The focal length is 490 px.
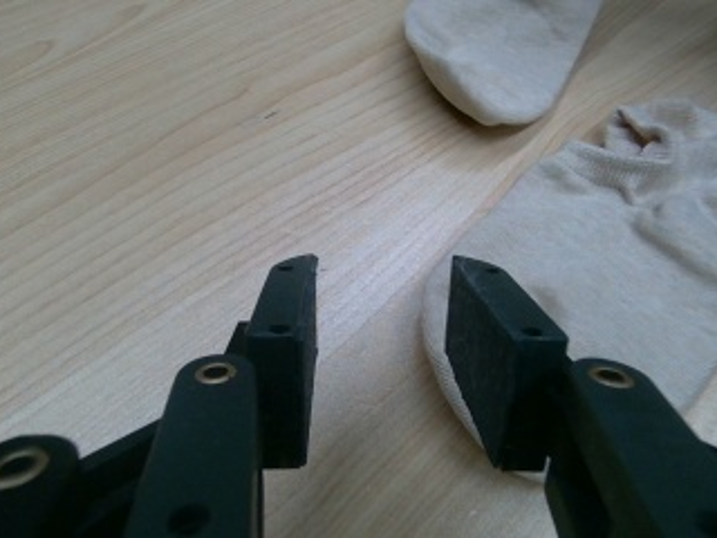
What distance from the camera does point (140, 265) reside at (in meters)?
0.159

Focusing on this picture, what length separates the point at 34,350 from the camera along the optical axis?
0.140 meters

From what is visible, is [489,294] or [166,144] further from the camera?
[166,144]

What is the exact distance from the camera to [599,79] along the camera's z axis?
0.227 meters

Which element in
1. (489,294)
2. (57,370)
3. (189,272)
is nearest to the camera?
(489,294)

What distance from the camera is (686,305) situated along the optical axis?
159mm

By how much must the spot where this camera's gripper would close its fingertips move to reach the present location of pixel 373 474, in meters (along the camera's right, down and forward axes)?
(-0.001, 0.046, 0.013)

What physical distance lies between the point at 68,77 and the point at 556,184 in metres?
0.215

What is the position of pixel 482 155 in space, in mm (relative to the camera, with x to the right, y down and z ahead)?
(49, -45, 195)

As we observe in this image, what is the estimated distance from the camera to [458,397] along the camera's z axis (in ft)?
0.440

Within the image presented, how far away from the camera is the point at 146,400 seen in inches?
5.30

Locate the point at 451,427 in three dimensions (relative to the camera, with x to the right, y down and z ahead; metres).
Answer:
(0.025, 0.044, 0.135)

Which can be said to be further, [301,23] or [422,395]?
[301,23]

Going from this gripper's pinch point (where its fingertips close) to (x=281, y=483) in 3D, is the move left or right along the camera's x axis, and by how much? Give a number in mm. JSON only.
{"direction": "left", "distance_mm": 24}

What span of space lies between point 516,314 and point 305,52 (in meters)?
0.192

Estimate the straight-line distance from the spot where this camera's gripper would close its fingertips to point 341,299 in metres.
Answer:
0.043

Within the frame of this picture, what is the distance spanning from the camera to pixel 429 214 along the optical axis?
0.582ft

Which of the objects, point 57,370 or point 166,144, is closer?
point 57,370

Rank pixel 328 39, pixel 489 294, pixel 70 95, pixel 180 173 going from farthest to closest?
pixel 328 39 → pixel 70 95 → pixel 180 173 → pixel 489 294

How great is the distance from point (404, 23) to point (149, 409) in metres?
0.200

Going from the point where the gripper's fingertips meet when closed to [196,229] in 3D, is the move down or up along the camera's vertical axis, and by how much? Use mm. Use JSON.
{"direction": "up", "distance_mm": 21}

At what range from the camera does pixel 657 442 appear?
0.190 feet

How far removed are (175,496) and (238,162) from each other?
0.512 ft

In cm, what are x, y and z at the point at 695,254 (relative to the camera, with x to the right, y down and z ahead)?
(11.3, -0.5, 16.8)

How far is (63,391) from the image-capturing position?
13.5 cm

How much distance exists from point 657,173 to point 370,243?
108mm
